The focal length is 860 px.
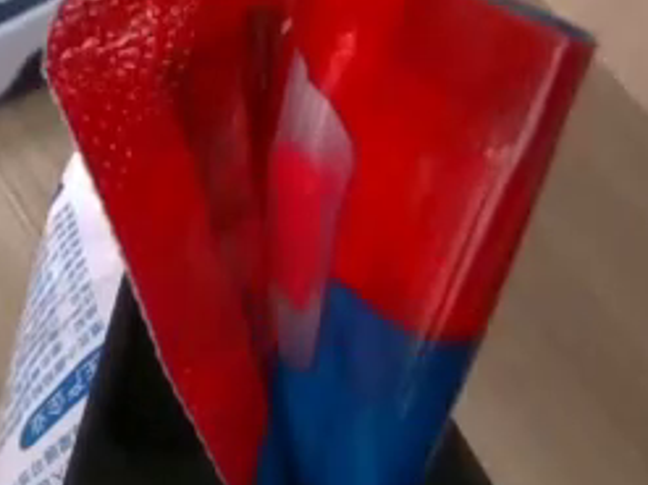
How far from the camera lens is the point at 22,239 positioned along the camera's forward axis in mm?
387

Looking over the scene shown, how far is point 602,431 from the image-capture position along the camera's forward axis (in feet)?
1.517

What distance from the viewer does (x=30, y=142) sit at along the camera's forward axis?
0.408m

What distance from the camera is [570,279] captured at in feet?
1.619

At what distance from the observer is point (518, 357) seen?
0.462 metres

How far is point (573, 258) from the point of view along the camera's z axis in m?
0.500

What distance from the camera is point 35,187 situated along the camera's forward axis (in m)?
0.401
